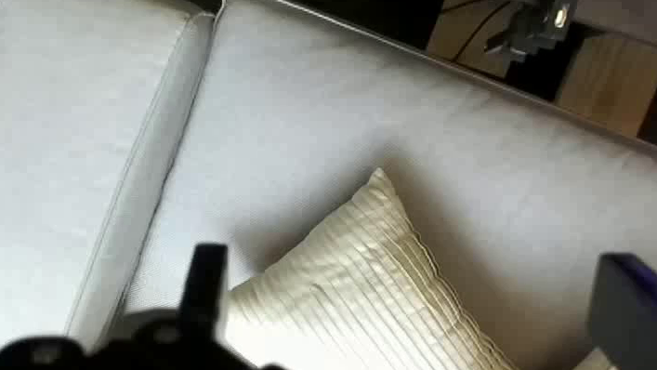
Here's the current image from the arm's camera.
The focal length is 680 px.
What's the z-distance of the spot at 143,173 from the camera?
884mm
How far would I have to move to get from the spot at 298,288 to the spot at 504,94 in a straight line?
367mm
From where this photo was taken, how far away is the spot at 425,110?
904mm
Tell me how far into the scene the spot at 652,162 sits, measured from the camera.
895mm
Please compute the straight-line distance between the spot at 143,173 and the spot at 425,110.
377mm
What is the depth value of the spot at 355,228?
833mm
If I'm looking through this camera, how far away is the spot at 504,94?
912mm
